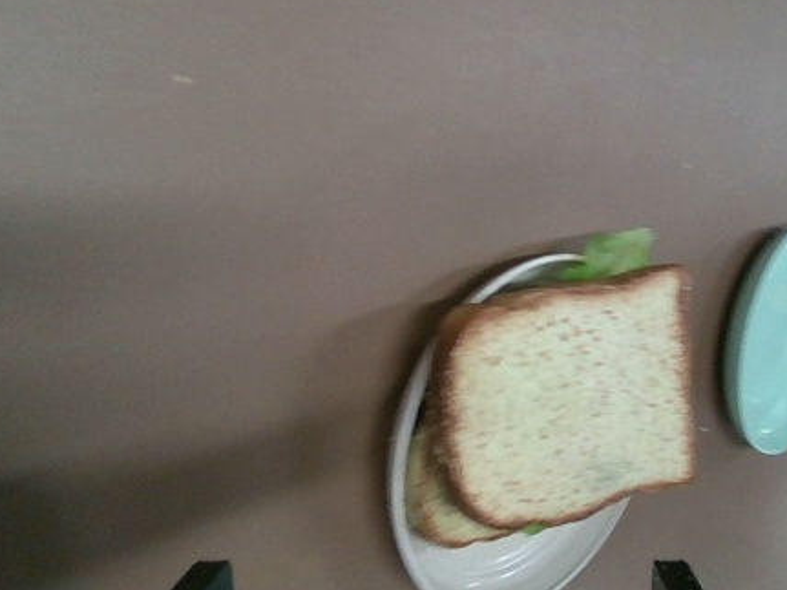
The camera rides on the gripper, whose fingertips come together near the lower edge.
how far do my fingers have to go to hit the top slice seen at [563, 382], each way
I need it in millimetres.

45 mm right, 11 mm up and 177 mm forward.

